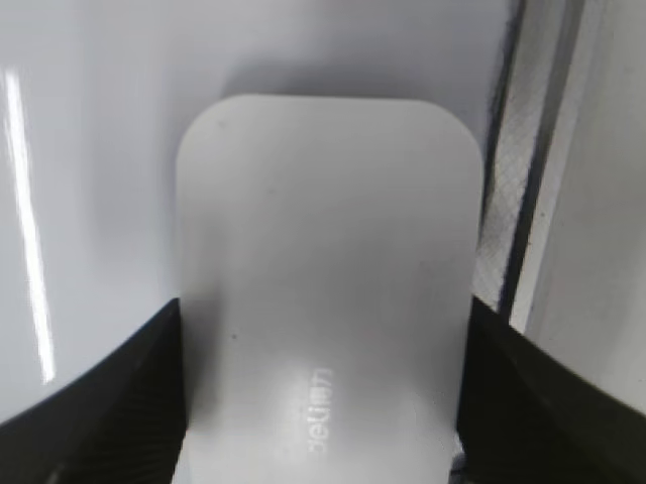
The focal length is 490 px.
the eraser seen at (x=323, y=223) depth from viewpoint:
4in
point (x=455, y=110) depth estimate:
5in
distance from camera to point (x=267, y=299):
4in
